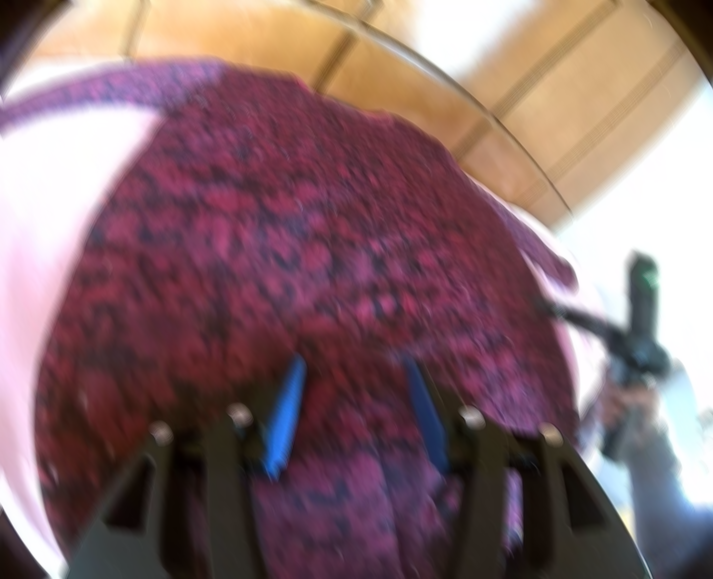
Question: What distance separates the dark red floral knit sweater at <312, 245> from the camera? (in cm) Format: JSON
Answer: {"result_cm": 14.2}

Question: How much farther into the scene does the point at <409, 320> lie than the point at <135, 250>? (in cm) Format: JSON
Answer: {"result_cm": 6.4}

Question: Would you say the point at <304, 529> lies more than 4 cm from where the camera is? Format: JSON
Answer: {"result": true}

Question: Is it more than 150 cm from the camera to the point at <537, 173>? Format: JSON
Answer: {"result": false}

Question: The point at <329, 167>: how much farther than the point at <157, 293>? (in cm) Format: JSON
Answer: {"result_cm": 10.5}

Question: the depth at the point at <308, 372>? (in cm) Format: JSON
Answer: {"result_cm": 10.8}

